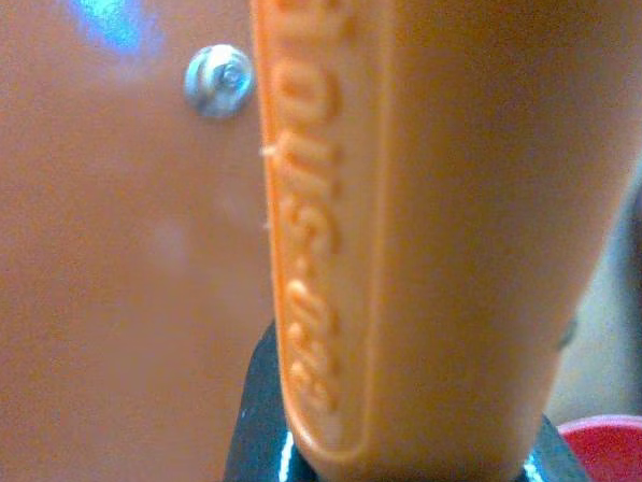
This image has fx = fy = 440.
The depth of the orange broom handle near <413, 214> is 0.047 m.
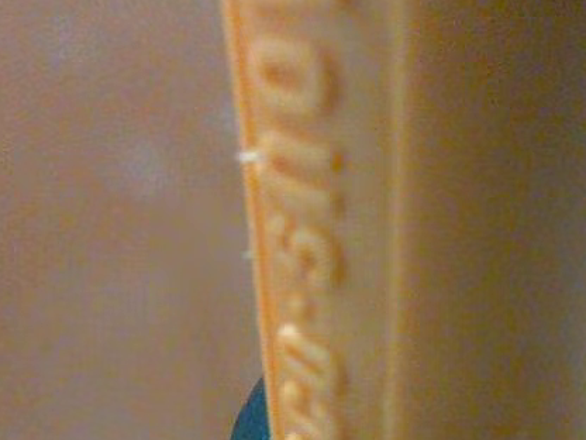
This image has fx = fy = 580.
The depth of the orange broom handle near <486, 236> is 0.046 m.
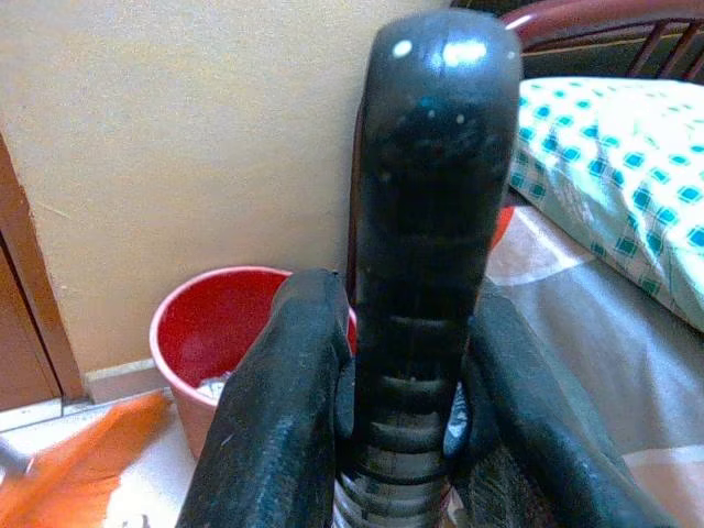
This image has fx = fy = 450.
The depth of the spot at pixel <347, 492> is 0.077 m.
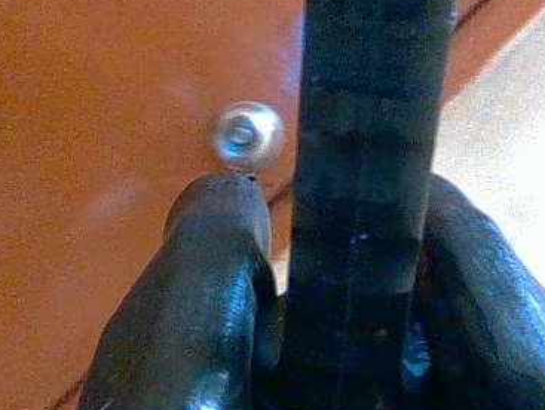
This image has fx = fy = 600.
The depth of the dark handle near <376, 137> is 0.059 m.
